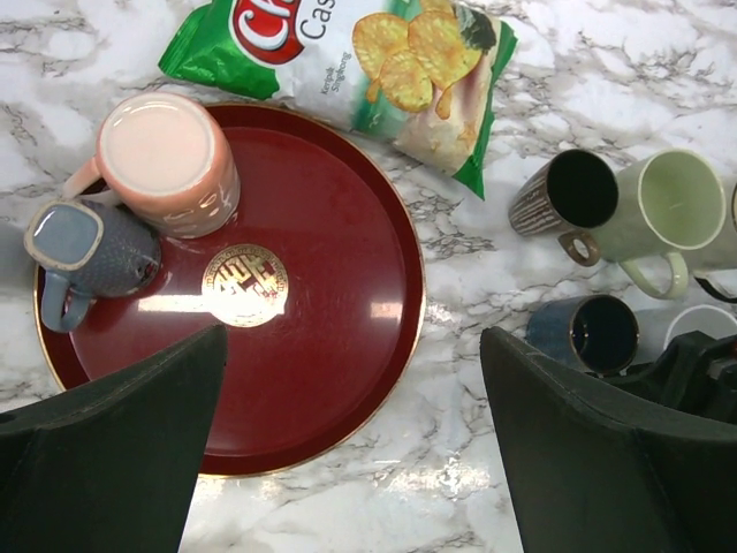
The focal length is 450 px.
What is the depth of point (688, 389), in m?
0.246
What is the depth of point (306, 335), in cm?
38.7
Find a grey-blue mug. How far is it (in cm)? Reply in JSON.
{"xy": [98, 252], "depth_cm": 28.5}
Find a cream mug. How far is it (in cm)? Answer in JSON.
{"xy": [162, 158], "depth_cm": 29.5}
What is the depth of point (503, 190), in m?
0.443
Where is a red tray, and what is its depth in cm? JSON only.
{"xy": [316, 262], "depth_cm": 39.6}
